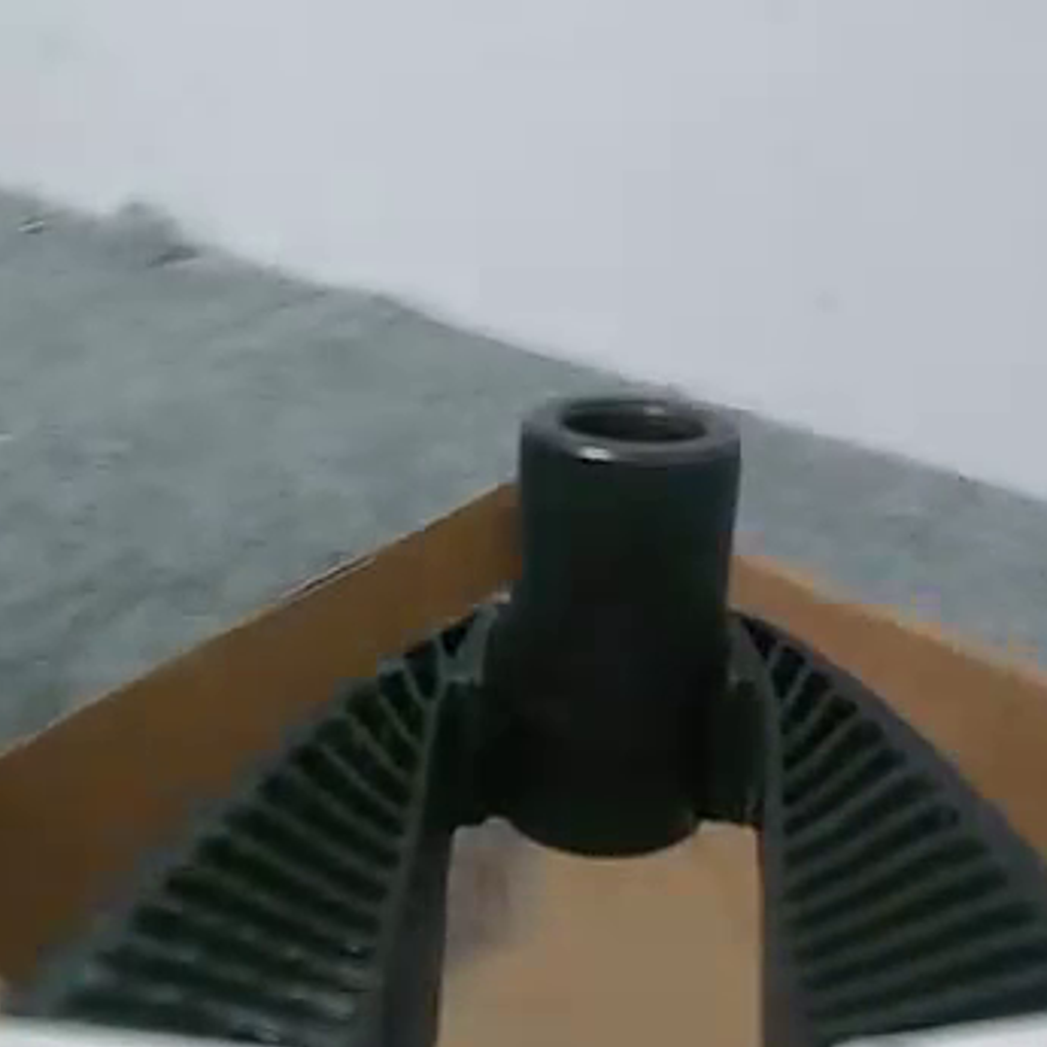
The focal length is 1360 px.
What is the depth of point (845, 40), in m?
0.405
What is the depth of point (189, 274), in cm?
50.4
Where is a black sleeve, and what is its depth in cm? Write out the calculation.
Location: (623, 605)
Opposite edges: (499, 615), (726, 635)
Size in pixels = √((726 - 499)² + (635 - 615)²) = 228 px
Real size ≈ 1.9 cm
Distance = focal length · real size / size in pixels = 1360 · 1.9 / 228 = 11.3 cm
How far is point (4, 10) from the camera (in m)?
0.527
